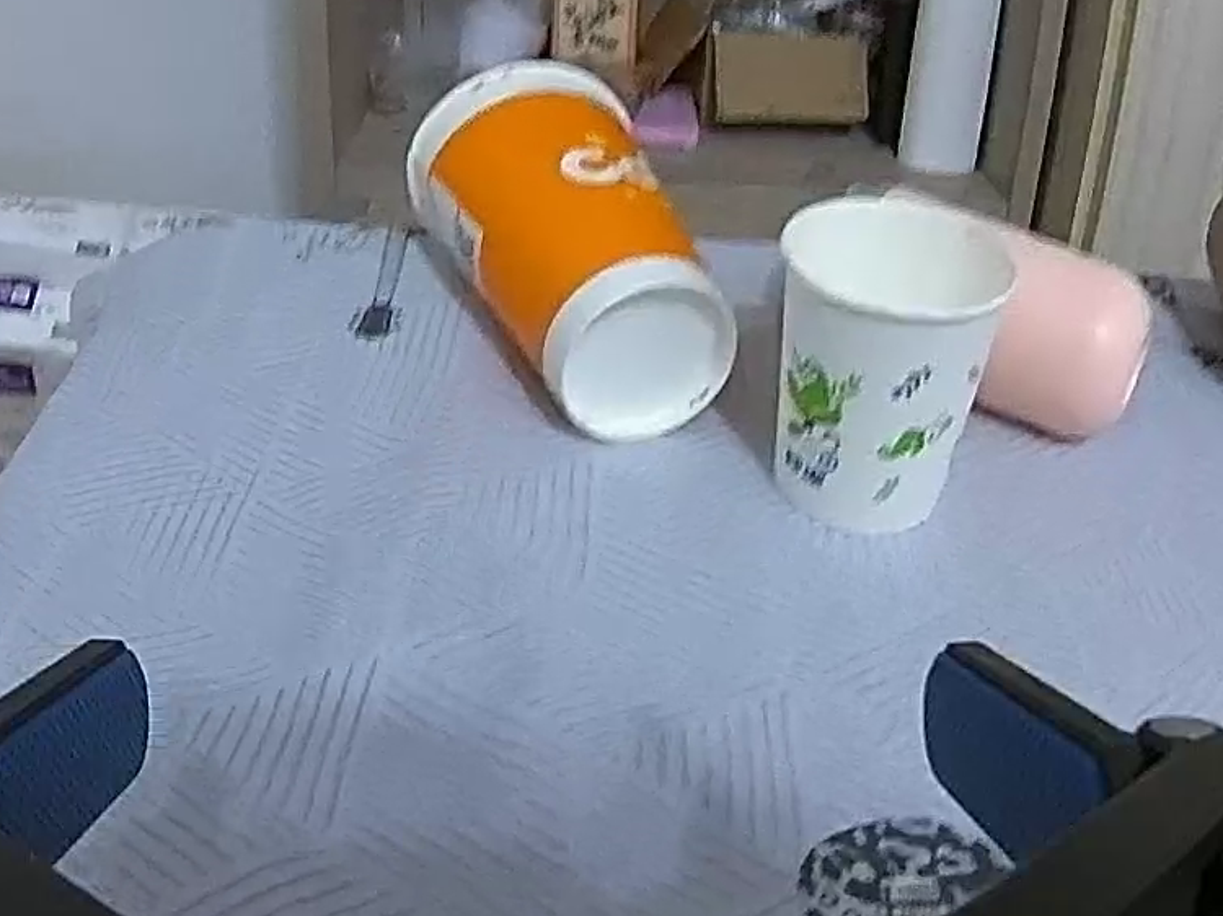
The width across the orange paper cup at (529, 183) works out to 6.8 cm.
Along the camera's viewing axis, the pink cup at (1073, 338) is 36.9 cm out.
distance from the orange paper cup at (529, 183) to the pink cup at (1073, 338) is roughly 18.8 cm
